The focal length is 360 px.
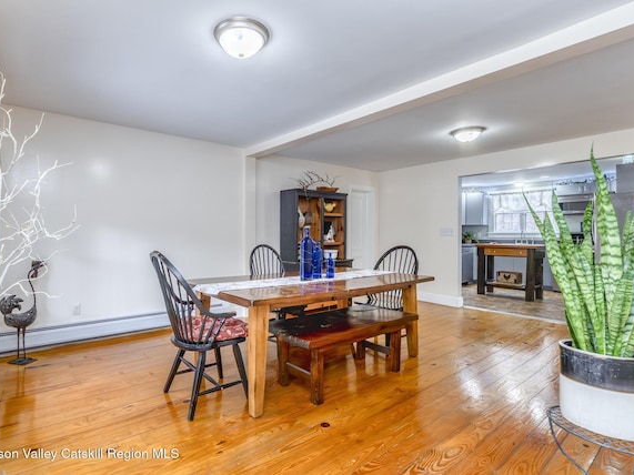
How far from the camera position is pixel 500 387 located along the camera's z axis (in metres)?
2.47

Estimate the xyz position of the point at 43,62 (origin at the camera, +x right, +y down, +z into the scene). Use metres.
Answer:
(-1.77, -1.13, 2.40)

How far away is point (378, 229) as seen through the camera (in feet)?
21.0

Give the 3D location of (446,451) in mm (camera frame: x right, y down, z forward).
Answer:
(632, 1039, 1749)

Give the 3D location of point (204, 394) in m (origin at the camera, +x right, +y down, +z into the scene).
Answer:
(-0.66, 0.93, 2.16)

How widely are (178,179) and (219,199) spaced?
0.53 metres

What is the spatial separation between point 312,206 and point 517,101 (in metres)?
2.87

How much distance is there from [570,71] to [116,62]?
3.01 meters

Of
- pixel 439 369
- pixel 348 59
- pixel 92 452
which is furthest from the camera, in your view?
pixel 439 369

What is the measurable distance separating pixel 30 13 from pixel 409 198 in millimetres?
5058

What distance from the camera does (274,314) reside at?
12.4ft

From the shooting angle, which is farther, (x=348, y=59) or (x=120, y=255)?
(x=120, y=255)

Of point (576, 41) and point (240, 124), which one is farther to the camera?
point (240, 124)

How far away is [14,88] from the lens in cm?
281

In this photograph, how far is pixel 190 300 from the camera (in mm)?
2232

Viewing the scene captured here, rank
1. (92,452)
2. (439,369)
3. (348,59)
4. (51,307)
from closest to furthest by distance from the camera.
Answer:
(92,452) < (348,59) < (439,369) < (51,307)

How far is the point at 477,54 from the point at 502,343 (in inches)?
104

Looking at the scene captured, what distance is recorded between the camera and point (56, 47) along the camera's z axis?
2190mm

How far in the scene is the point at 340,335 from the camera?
7.79ft

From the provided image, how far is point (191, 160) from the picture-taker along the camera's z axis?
4.24 m

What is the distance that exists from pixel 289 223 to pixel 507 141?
9.41 feet

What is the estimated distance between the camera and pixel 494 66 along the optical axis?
2216 mm

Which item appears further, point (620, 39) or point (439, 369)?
point (439, 369)
